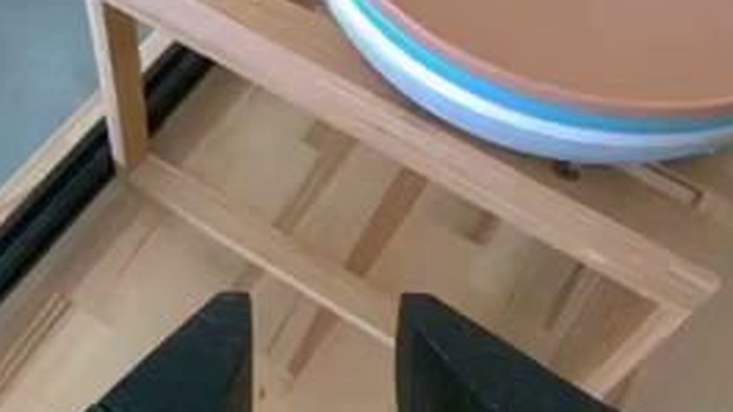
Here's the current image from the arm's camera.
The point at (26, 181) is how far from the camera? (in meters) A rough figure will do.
roughly 0.45 meters
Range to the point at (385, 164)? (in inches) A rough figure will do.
roughly 20 inches
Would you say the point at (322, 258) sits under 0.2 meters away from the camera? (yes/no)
no
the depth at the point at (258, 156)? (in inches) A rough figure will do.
roughly 19 inches
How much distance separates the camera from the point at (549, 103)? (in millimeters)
roughly 260 millimeters
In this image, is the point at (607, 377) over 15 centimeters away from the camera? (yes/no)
yes
